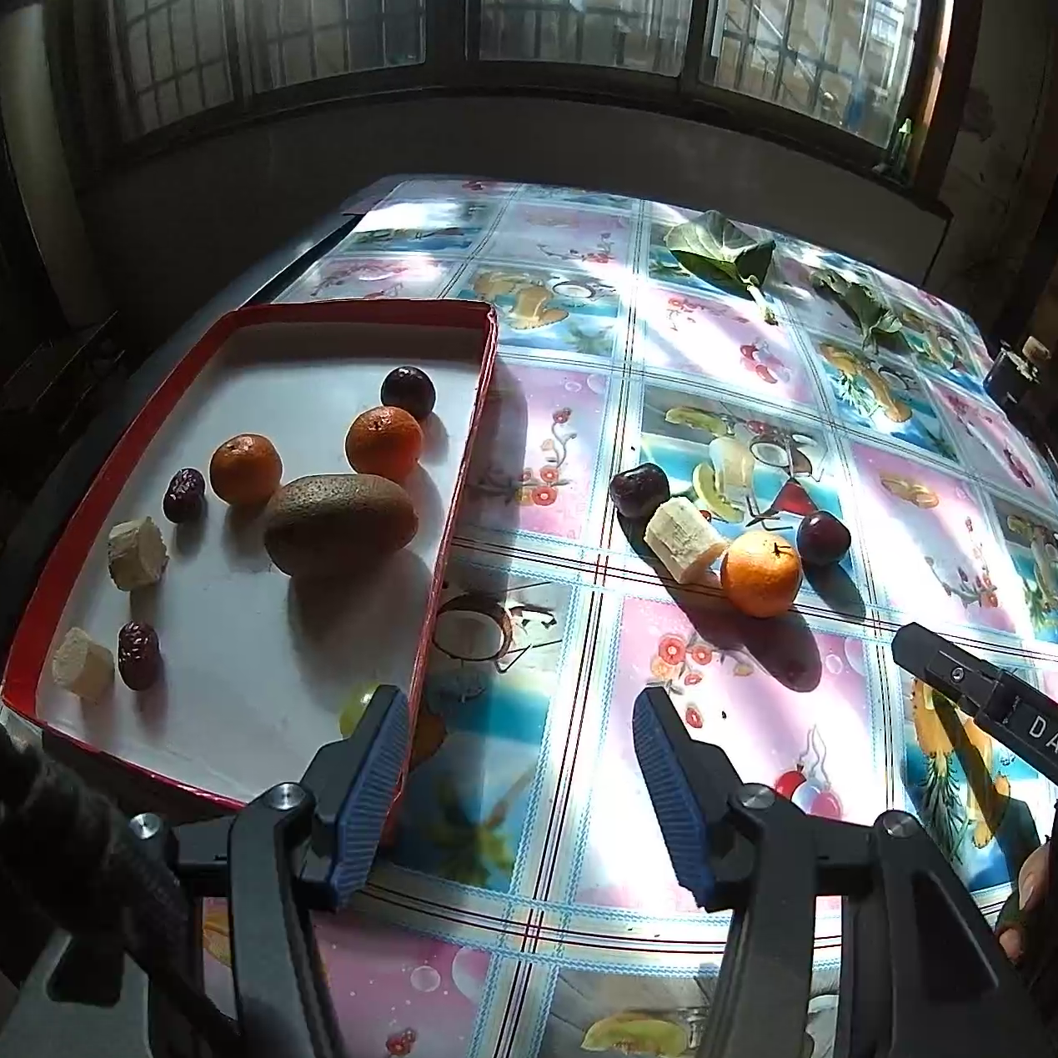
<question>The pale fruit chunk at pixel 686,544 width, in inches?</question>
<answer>1.3 in, roughly.</answer>
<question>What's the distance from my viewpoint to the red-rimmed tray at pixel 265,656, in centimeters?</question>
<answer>Its depth is about 18.6 cm.</answer>
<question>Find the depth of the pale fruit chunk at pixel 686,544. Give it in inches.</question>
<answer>Depth: 7.9 in.</answer>
